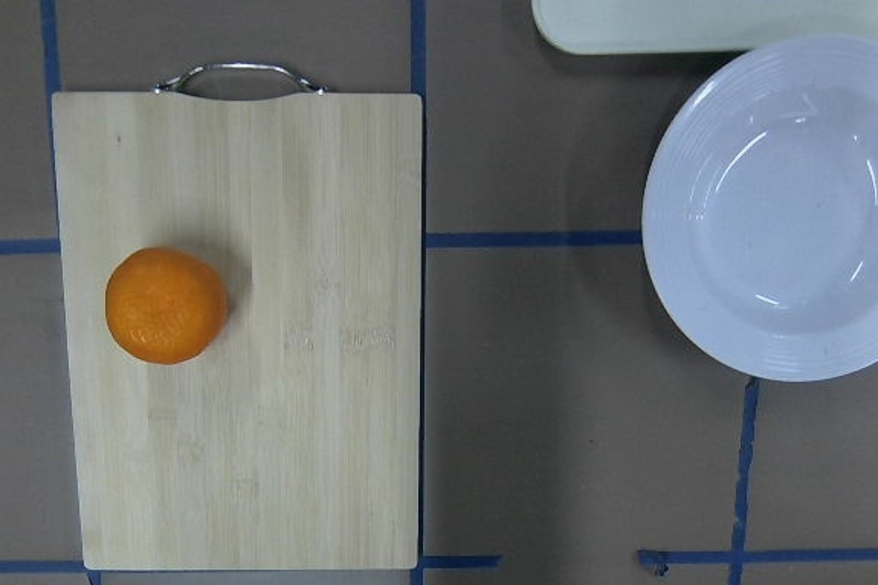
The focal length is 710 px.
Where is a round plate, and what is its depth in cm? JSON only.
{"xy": [761, 197], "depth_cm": 48.2}
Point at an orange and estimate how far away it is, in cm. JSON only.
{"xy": [167, 304], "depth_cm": 41.6}
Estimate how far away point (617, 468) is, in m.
0.520
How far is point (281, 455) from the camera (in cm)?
50.2
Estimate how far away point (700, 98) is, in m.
0.443
